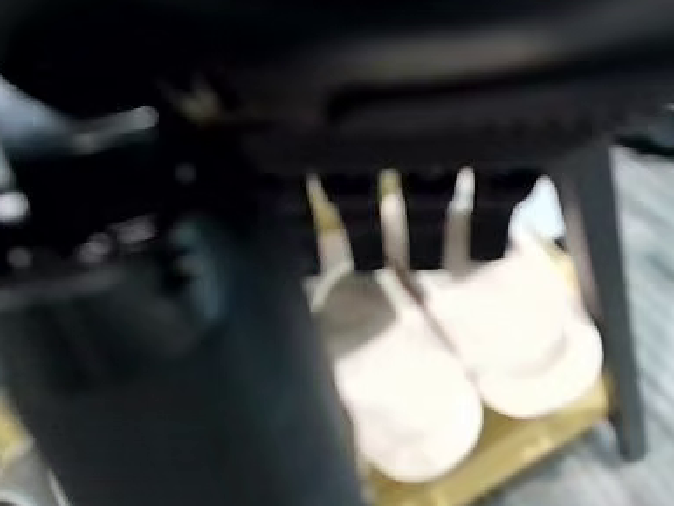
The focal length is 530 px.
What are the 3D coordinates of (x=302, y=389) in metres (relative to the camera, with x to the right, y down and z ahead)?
(-0.005, 0.021, 0.082)

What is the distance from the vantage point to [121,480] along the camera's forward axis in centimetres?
7.4

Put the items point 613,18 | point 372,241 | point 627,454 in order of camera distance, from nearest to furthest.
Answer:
1. point 613,18
2. point 372,241
3. point 627,454

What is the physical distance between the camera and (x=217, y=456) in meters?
0.074

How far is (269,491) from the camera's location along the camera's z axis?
8.0 centimetres

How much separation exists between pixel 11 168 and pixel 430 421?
33.0cm

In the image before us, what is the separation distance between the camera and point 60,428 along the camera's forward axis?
0.071m

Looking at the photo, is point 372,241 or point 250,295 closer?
point 250,295

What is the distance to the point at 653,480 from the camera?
0.475 m

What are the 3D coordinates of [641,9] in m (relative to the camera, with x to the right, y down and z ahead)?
(0.027, -0.022, 0.044)

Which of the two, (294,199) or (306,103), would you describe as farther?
(294,199)

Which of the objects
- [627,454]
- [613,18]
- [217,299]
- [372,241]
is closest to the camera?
[613,18]

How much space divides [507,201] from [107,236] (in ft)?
0.242

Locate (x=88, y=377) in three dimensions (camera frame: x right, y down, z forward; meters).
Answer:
(-0.028, 0.015, 0.066)

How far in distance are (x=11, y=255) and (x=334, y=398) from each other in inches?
1.95

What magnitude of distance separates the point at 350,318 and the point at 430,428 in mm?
121

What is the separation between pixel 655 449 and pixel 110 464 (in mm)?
572

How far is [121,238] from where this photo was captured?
6.5cm

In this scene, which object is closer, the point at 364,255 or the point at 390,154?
the point at 390,154

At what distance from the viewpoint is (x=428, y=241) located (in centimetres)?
12.5

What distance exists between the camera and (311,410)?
83mm

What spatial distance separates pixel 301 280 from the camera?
0.278 ft

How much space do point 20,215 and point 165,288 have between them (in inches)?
0.79
